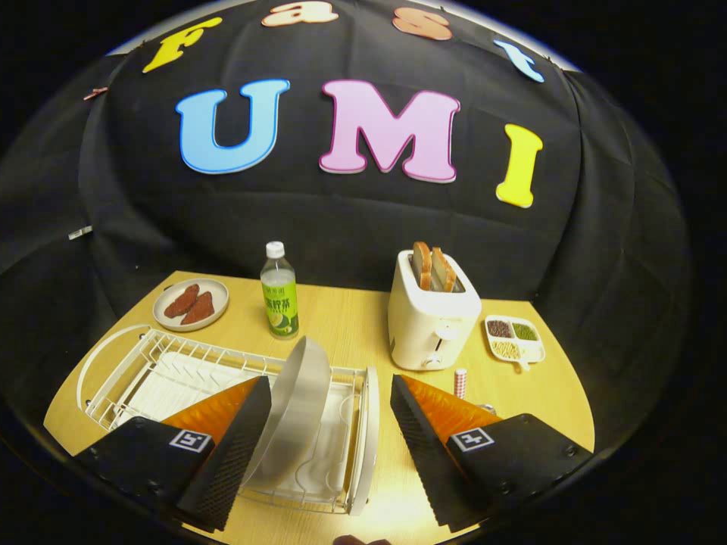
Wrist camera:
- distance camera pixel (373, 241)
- 65.9 centimeters
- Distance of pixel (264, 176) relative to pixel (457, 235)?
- 54.6 centimeters
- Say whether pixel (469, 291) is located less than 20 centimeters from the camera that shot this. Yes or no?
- no
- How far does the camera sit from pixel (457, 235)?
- 67.1 centimeters
